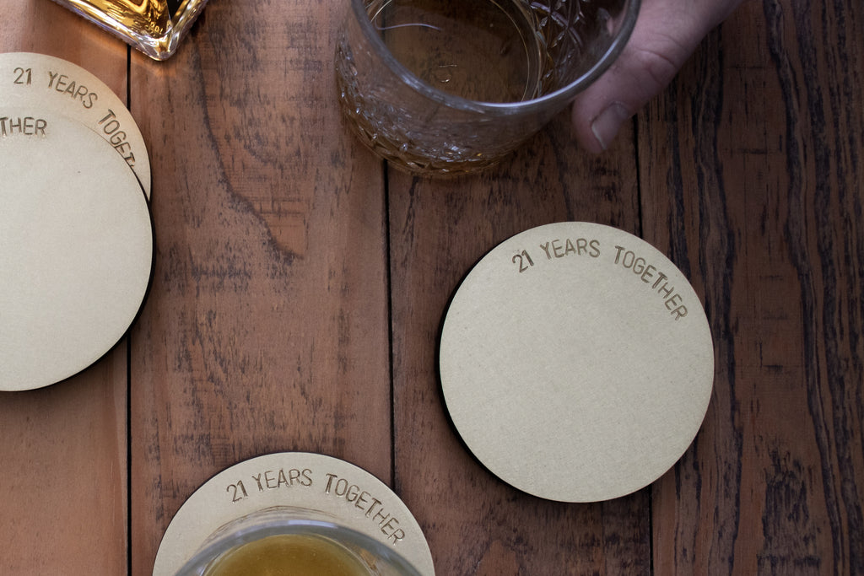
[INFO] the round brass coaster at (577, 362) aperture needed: 0.095 metres.
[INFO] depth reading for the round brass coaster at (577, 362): 0.370 metres.
